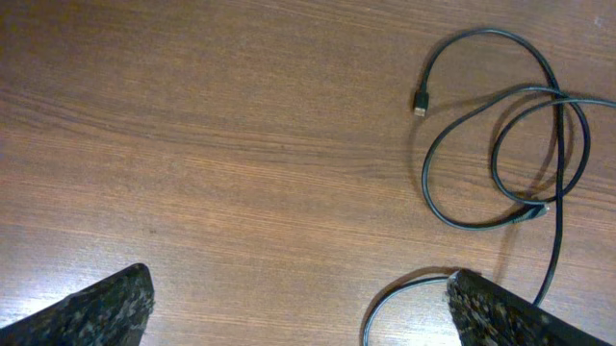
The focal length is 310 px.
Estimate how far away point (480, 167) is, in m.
0.351
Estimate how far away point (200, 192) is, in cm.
33.1
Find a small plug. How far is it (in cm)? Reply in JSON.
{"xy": [420, 102], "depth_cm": 34.7}
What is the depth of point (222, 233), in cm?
33.0
